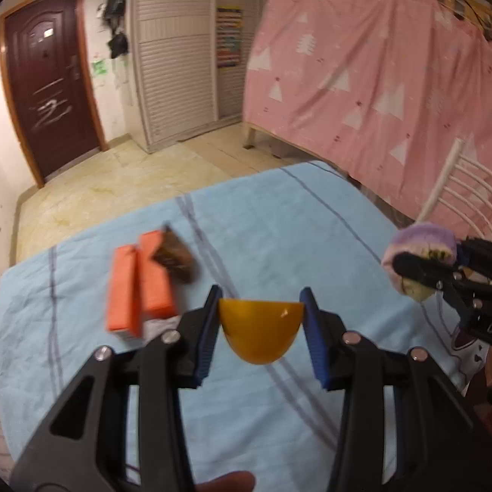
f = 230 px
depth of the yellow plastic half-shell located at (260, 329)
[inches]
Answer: 3.6
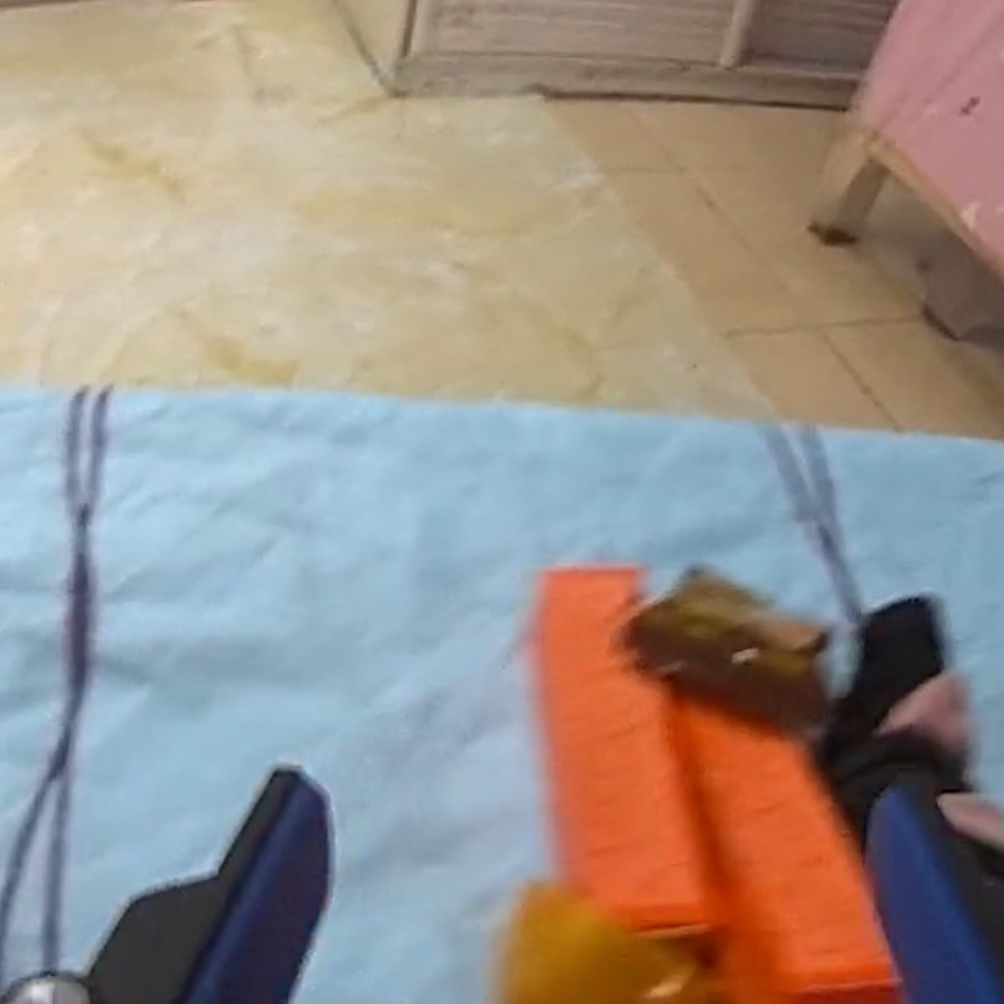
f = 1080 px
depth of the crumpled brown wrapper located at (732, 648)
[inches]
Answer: 9.0
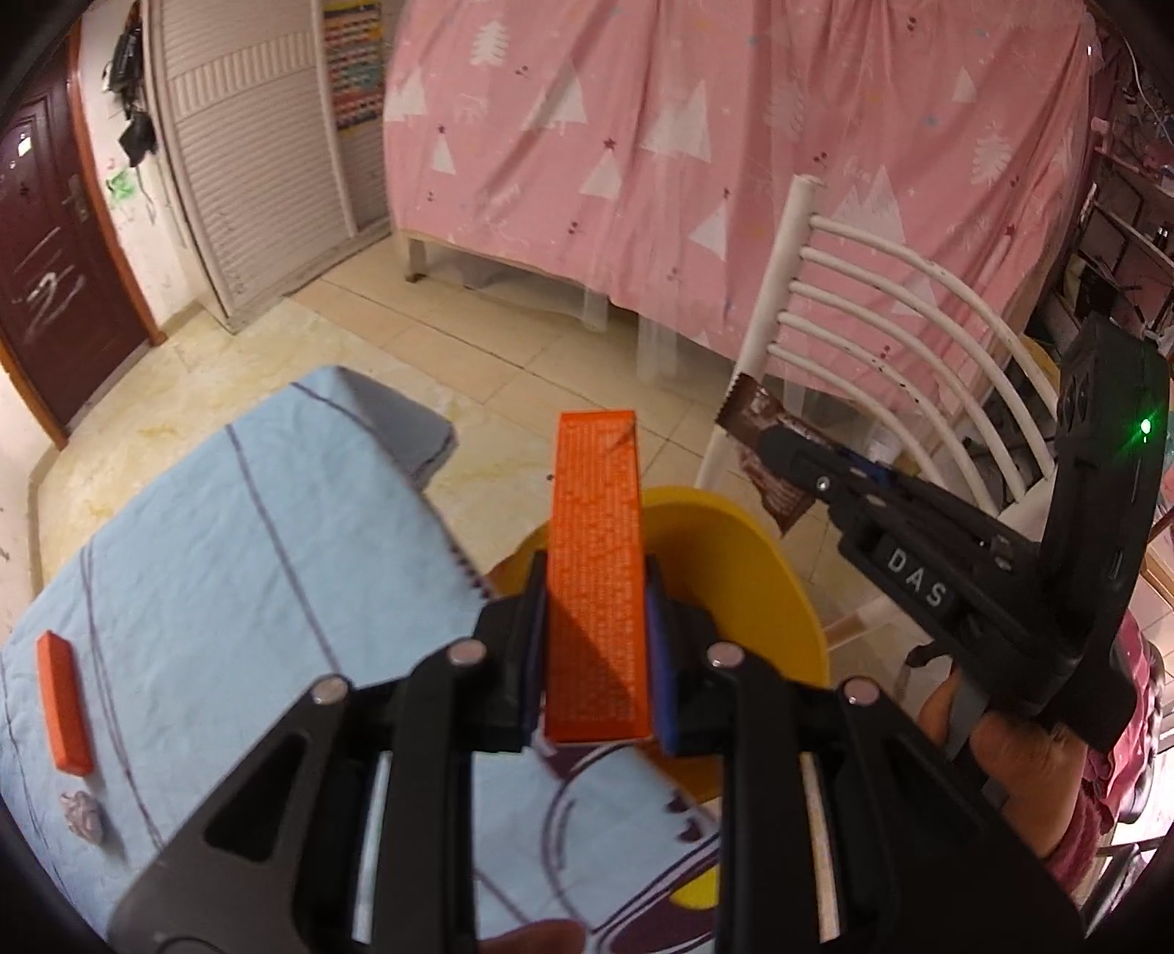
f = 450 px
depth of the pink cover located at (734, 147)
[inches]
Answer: 32.6
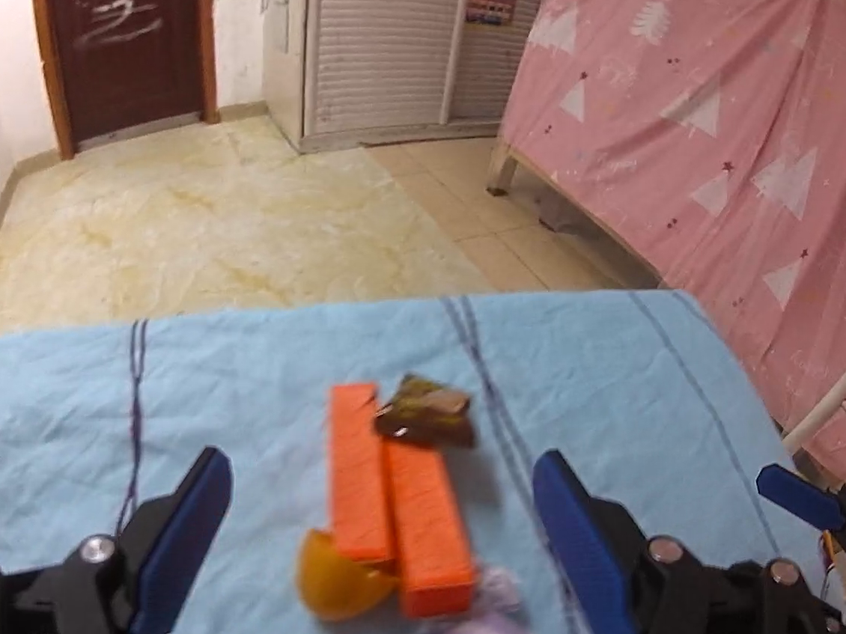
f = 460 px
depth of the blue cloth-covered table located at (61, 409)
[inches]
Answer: 8.5
